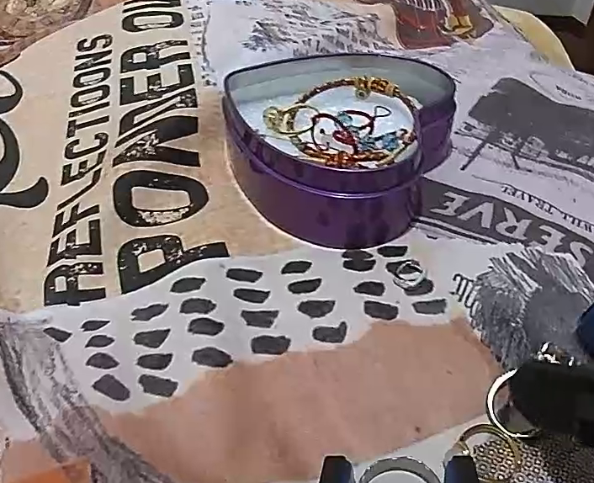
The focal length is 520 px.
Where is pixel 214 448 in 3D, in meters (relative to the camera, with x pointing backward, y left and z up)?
(-0.119, 0.022, -0.049)

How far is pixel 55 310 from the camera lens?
0.538 ft

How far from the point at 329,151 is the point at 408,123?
0.114 ft

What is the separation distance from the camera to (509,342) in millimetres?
149

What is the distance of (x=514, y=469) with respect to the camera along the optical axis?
0.117 meters

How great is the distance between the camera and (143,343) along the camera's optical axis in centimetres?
15.1

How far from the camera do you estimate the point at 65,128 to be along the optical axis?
24.7 cm

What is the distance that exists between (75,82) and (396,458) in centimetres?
26.3

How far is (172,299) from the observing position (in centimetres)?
16.6

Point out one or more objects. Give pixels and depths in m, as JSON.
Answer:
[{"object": "blanket", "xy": [250, 391], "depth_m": 0.137}, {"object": "purple tin", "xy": [338, 147], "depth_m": 0.200}]

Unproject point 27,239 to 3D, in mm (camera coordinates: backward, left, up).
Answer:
(-189, 109, 6)

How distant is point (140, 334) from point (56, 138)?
0.142 meters

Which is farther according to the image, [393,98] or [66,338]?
[393,98]

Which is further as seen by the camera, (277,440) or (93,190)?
(93,190)

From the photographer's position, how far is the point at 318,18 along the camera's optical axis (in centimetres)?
34.9

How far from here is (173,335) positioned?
0.503ft

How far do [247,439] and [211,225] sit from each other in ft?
0.310

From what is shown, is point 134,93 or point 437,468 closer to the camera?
point 437,468
